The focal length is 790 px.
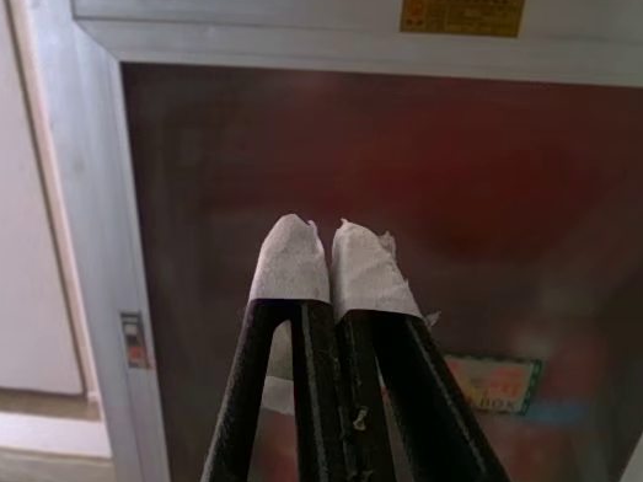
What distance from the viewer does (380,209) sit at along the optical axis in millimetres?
768

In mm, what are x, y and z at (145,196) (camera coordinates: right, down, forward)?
(-174, -44, 776)

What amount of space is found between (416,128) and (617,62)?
16.9cm

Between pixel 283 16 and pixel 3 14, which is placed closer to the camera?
pixel 283 16

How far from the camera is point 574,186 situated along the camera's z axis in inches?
29.11

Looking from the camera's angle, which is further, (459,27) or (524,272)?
(524,272)

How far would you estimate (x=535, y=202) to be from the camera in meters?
0.753

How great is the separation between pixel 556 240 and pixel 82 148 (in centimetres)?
45.9

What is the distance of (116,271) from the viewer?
2.725 feet

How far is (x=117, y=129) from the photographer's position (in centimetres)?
72.9

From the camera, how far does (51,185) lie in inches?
40.92

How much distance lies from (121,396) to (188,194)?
12.40 inches

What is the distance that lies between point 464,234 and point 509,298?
0.312 ft

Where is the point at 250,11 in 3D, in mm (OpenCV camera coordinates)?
(-60, -187, 658)

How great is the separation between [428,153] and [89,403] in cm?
82.2

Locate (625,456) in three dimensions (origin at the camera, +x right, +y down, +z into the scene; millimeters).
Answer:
(359, 258, 960)

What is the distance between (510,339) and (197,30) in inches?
18.01

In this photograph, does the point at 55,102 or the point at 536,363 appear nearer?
the point at 55,102

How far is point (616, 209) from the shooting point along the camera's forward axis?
75.1 centimetres

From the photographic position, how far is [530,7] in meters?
0.643

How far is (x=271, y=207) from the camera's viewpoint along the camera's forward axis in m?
0.775
